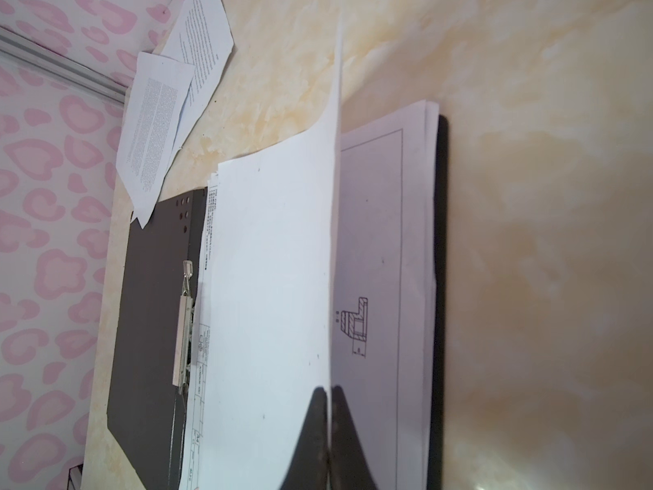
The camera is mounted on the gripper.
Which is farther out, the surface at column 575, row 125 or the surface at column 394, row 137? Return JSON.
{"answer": "surface at column 394, row 137"}
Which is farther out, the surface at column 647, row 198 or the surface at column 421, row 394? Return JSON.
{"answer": "surface at column 421, row 394"}
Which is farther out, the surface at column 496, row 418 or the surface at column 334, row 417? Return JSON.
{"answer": "surface at column 496, row 418"}
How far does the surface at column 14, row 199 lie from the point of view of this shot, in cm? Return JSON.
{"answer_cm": 49.9}
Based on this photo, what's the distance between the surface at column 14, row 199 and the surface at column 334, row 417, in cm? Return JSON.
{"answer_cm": 72.4}
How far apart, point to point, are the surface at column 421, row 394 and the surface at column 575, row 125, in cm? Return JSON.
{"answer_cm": 11.7}
